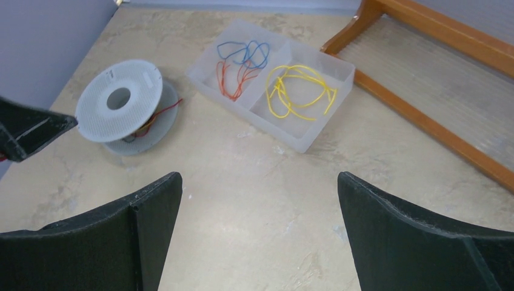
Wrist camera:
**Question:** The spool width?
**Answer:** My estimate is 182 mm.

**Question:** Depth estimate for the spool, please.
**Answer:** The spool sits about 557 mm away.

